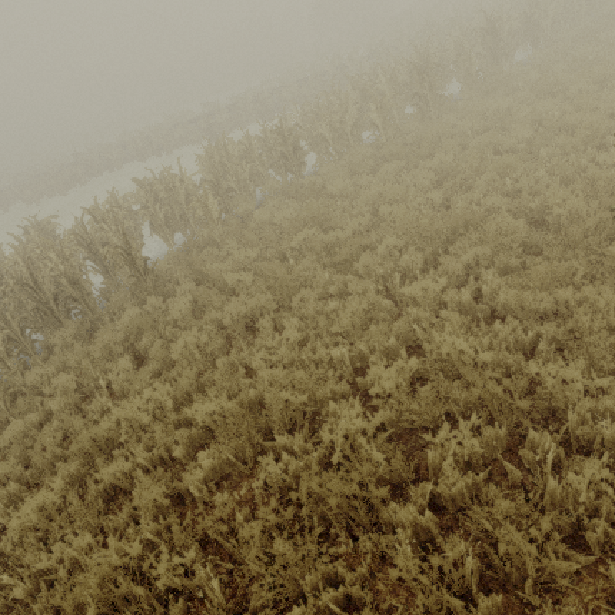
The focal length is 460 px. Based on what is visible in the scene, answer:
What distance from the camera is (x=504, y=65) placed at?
1627 cm

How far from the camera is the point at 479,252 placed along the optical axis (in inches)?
257

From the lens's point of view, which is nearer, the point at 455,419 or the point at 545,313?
the point at 455,419

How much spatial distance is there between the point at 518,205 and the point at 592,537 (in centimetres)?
532

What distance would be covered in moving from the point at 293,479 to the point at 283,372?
147cm

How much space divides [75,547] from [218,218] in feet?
23.8

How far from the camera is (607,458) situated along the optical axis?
372 cm

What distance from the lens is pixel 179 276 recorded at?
9.41 meters

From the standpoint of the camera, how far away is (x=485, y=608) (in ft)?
10.7

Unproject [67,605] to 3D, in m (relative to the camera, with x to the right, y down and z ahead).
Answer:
(-1.96, 2.42, 3.68)

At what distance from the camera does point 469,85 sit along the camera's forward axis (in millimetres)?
13954

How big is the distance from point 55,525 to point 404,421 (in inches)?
156

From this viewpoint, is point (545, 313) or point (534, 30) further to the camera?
point (534, 30)

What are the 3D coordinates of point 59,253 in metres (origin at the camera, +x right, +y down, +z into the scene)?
(-5.48, -1.19, 9.54)

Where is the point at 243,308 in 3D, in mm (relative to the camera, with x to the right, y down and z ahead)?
(-1017, -3, 7085)

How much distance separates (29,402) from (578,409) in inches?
297

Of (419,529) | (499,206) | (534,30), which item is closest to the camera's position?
(419,529)

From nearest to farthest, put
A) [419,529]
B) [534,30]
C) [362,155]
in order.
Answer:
1. [419,529]
2. [362,155]
3. [534,30]

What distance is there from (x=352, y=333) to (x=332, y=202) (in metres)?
3.93

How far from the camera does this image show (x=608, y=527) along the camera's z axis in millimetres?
3737

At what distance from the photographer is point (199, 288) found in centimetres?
859

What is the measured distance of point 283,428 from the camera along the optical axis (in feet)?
17.5

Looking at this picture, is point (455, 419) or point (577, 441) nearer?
point (577, 441)
